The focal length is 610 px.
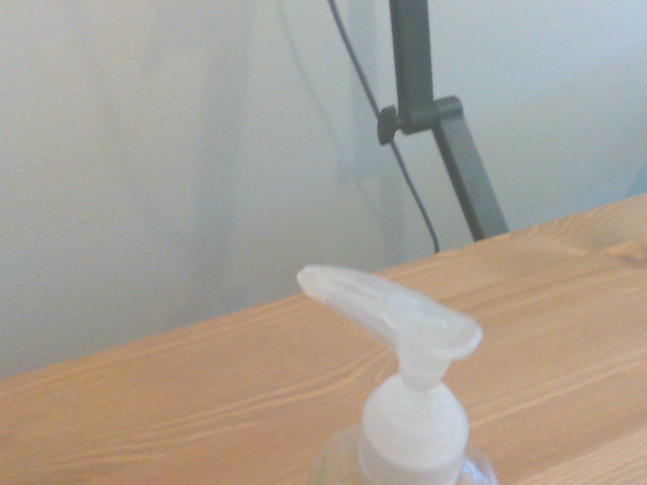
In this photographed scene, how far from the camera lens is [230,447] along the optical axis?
1.036 feet

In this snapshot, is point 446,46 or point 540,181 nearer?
point 446,46

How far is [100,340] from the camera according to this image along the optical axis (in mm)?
751

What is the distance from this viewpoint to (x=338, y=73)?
0.659 m

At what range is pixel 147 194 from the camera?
0.658 metres

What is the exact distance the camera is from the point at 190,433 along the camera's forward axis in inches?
12.67

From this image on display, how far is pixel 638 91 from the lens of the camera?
83.6 centimetres

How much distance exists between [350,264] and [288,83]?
282 mm

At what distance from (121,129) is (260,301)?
299 mm

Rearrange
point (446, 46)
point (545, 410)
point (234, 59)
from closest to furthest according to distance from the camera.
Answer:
point (545, 410), point (234, 59), point (446, 46)

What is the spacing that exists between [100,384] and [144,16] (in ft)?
1.165

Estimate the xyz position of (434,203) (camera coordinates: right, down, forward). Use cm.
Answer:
(15.3, -6.2, 82.0)

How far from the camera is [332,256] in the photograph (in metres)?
0.811

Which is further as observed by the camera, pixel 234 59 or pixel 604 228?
pixel 234 59

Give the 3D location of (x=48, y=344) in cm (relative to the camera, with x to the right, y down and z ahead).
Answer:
(-32.0, 11.1, 72.5)

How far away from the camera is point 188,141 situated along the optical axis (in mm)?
640

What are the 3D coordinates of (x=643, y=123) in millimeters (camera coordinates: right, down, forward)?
(459, -179, 877)

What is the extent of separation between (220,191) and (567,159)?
493 mm

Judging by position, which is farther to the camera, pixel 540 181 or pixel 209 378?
pixel 540 181

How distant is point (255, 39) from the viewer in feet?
1.983

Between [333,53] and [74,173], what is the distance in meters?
0.291

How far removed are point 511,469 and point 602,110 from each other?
2.195 ft

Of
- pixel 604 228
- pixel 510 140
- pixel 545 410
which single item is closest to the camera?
pixel 545 410
